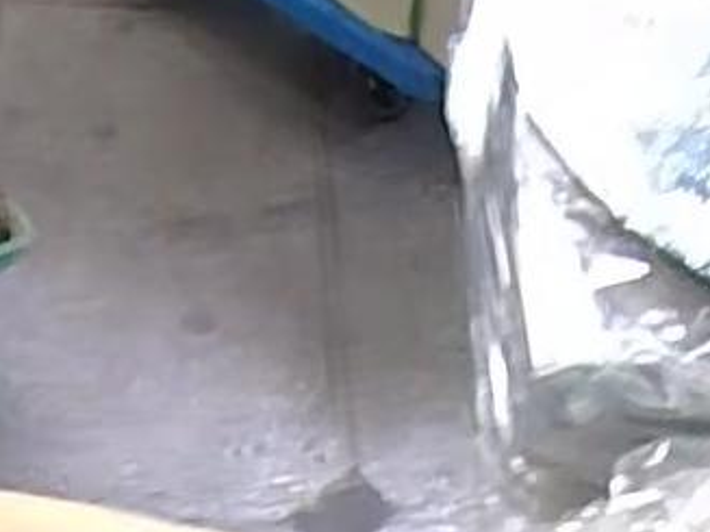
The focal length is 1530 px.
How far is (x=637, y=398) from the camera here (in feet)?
1.59

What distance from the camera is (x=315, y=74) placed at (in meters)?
2.10

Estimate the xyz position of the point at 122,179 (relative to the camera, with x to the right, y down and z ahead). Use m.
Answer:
(-0.311, -0.116, 2.038)

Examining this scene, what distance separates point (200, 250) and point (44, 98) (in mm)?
352

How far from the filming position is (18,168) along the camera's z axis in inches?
80.30

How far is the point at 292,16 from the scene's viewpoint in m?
2.06

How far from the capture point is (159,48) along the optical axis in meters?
2.16

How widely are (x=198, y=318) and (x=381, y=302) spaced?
226 millimetres

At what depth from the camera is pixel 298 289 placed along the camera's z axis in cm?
181.1

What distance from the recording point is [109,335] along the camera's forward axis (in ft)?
5.92

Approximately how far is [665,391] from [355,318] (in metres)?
1.26

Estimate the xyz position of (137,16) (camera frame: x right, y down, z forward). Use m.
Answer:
(-0.312, -0.359, 2.189)

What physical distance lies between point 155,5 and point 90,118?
11.93 inches

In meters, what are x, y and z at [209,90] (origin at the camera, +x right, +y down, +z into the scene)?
(-0.199, -0.240, 2.078)

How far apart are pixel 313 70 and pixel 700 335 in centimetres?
165.1

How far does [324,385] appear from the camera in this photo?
1.72 metres

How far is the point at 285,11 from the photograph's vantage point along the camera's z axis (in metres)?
2.10

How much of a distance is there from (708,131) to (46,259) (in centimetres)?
137.2
